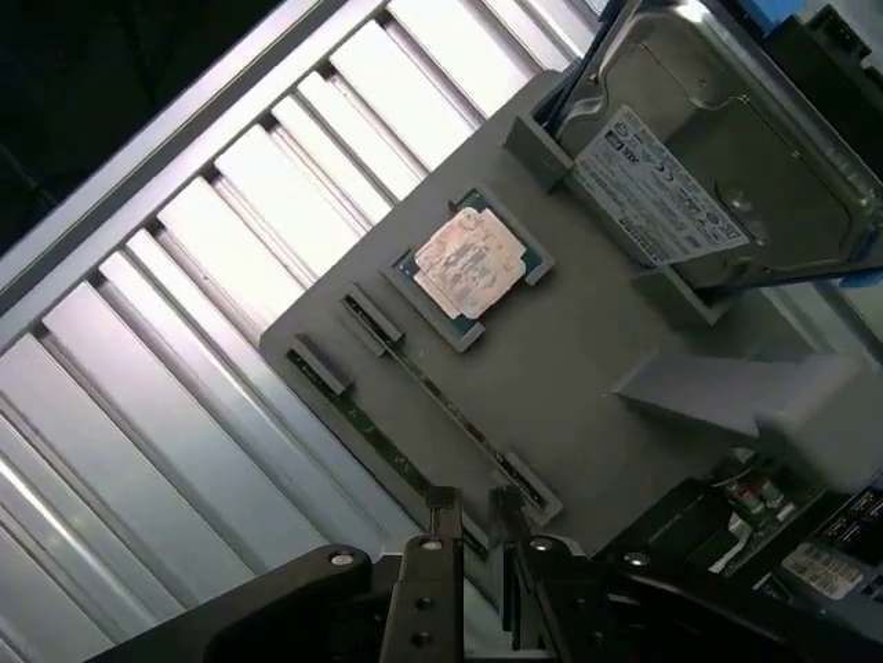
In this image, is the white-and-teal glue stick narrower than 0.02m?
I can't see the white-and-teal glue stick here.
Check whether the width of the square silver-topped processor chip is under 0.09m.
Yep
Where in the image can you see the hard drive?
(716, 166)
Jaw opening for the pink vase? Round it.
I can't answer that: there isn't a pink vase in the photo.
